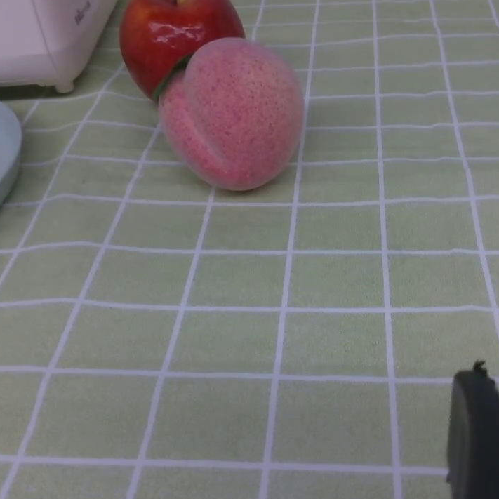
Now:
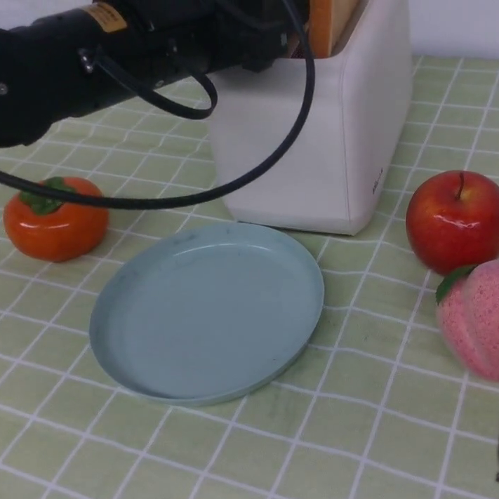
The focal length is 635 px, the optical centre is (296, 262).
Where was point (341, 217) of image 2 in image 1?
[38, 52]
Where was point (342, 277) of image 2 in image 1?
[55, 133]
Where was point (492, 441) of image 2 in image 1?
[244, 251]
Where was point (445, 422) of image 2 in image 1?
[187, 246]
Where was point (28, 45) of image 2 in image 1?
moved
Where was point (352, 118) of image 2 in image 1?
out of view
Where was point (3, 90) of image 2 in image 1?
moved
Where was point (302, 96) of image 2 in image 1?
out of view
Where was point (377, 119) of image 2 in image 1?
out of view
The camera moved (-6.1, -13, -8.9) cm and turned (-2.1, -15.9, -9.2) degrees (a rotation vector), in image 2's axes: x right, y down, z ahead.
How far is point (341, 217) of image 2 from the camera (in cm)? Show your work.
In image 1: (38, 52)
Lens distortion: small
Without the rotation = (38, 52) rotated by (2.1, 15.9, 9.2) degrees = (260, 17)
Disparity in y = 17 − 217 = -200 px
Pixels from centre = 17 − 262 = -245 px
Depth = (focal length × move down − pixels from centre × move ahead) ÷ disparity = (635 × (-13) − (-245) × (-8.9)) ÷ (-200) = (-8255 − 2180.5) ÷ (-200) = -10435.5 ÷ (-200) = 52.2 cm
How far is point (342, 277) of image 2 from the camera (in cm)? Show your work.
In image 1: (55, 133)
Lens distortion: small
Without the rotation = (55, 133) rotated by (2.1, 15.9, 9.2) degrees = (264, 95)
Disparity in y = 95 − 277 = -182 px
Pixels from centre = 95 − 262 = -167 px
Depth = (focal length × move down − pixels from centre × move ahead) ÷ disparity = (635 × (-13) − (-167) × (-8.9)) ÷ (-182) = (-8255 − 1486.3) ÷ (-182) = -9741.3 ÷ (-182) = 53.5 cm
